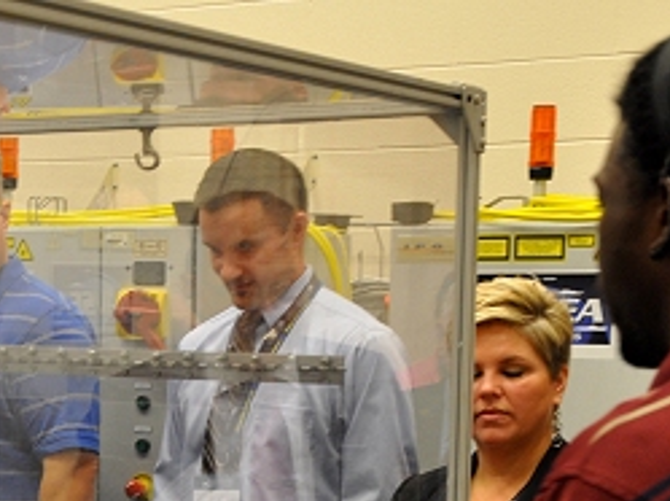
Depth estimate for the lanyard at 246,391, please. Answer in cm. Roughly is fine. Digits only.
399
